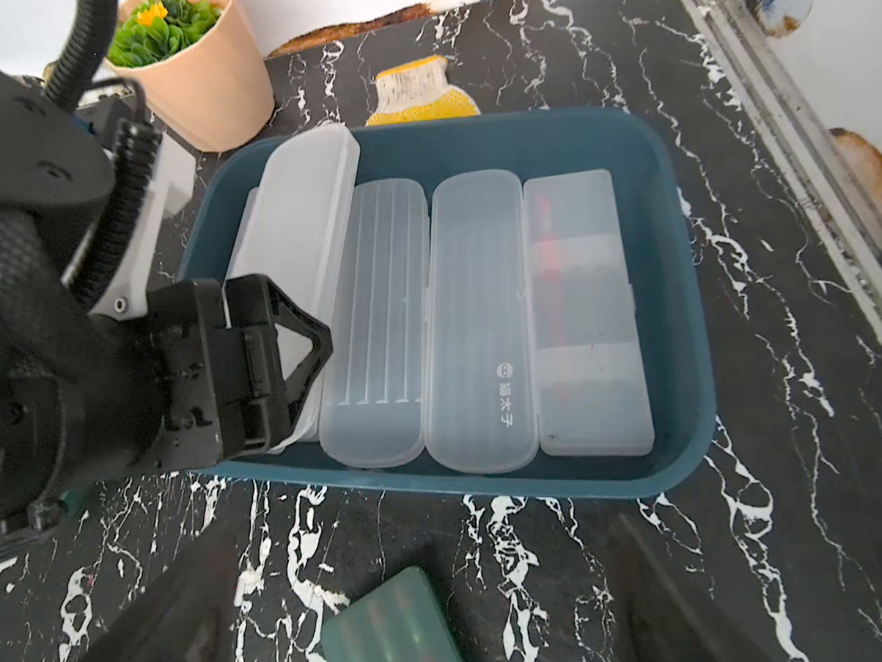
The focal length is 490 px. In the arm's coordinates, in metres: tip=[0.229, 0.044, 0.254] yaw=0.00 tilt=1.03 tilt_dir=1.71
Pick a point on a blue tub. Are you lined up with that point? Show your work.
Blue tub: pixel (534, 144)
Going straight down, the gripper lands at: (516, 574)
Error right in the picture ≈ 0.042 m
Error up in the picture ≈ 0.266 m
Picture right, in the arm's axes = (cos(yaw), sin(yaw)) = (cos(0.00), sin(0.00)) = (1.000, 0.000)
Picture up, in the arm's axes = (-sin(yaw), cos(yaw)) = (0.000, 1.000)
Move = error right × picture right + error up × picture up = 0.042 × (1.000, 0.000) + 0.266 × (0.000, 1.000) = (0.042, 0.266) m
Target = tip + move = (0.229, 0.044) + (0.042, 0.266) = (0.271, 0.310) m
Length of the move = √(0.042² + 0.266²) = 0.269 m
Lined up (within 0.02 m)? 0.269 ≥ 0.02, so no
